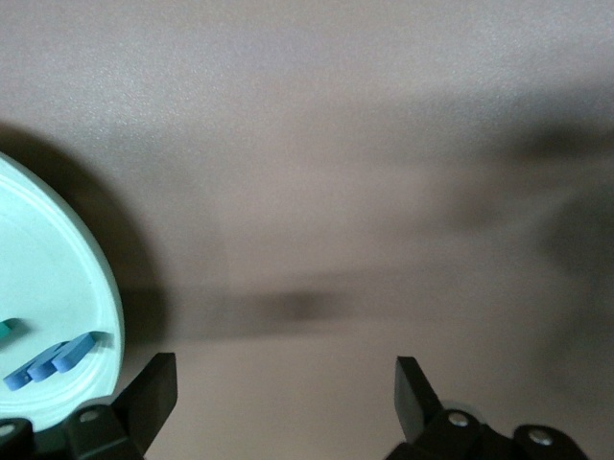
Prompt: Is it necessary for the blue letter at (54, 356) to move right to become aligned with the motionless gripper? Answer in JSON.
Response: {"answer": true}

Prompt: Is the gripper situated to the left of the mint plate at (68, 287)? Answer in JSON.
Response: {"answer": false}

Prompt: In the image, which vertical direction moves the gripper toward the mint plate at (68, 287)? Answer in JSON.
Response: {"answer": "up"}

